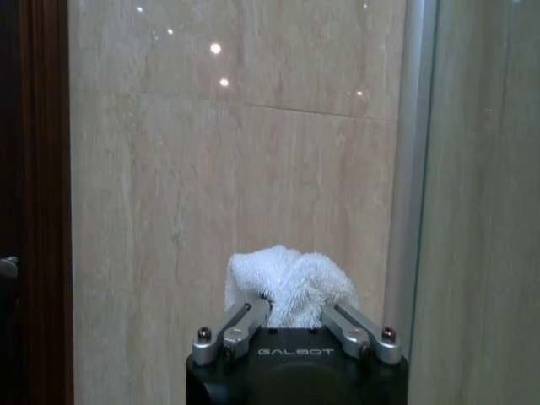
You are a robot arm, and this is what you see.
Work out how far point (217, 266) is from the camera's viewpoint. I need it in m. around 0.443 m
Work out how far point (514, 191) is from the camera's viewpoint. I need it in m. around 0.492 m
Work out how far point (27, 89) is from the camera's viewpoint. I need it in m. around 0.383 m
Work out how far point (240, 113) is from the camera's viewpoint. I need it in m. around 0.434 m
Work out how far point (486, 191) is from the camera's viewpoint. I need it in m. around 0.482 m
Work out how far point (67, 291) is from the camera's viewpoint. I need it in m. around 0.407 m
